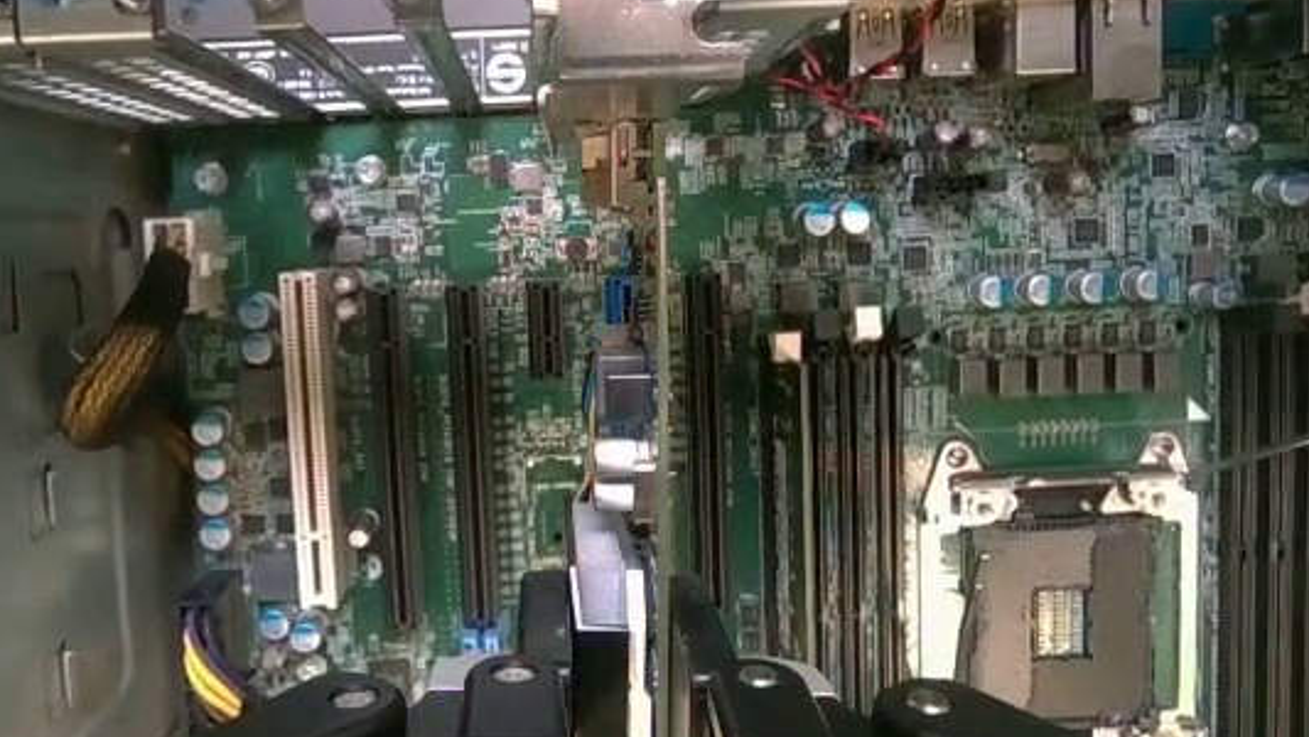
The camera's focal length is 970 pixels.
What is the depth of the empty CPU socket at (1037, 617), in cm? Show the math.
Physical span ~ 4.9 cm
Edge pixels: (968, 615), (1147, 622)
Span in pixels = sqrt((1147 - 968)**2 + (622 - 615)**2) = 179 px
Depth = focal length * physical span / span in pixels = 970 * 4.9 / 179 = 26.6 cm
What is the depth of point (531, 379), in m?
0.248
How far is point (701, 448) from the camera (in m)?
0.254
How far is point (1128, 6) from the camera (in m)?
0.217
